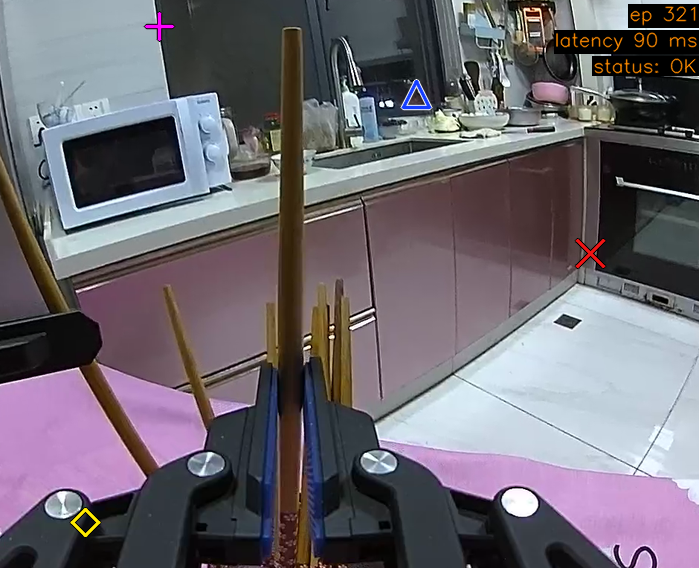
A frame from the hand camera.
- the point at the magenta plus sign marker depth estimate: 1.20 metres.
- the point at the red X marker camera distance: 1.96 metres.
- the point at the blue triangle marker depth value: 2.00 metres.
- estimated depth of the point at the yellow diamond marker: 0.06 metres.
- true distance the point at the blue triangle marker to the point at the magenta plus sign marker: 1.22 metres.
